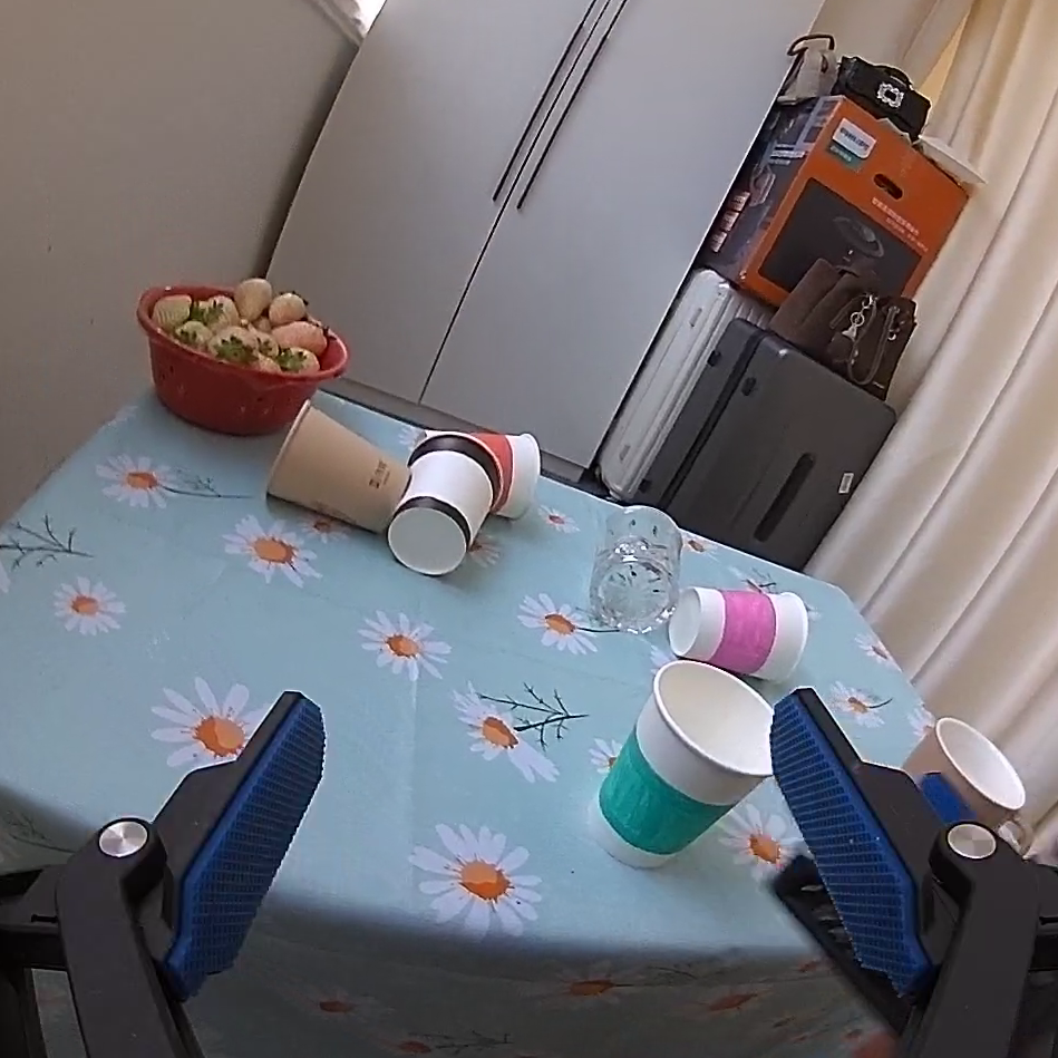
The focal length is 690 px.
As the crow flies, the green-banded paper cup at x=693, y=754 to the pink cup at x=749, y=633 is 23.8 cm.
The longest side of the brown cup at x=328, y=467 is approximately 8.6 cm.
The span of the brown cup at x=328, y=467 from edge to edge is 5.7 cm.
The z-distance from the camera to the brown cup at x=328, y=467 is 43.6 cm.
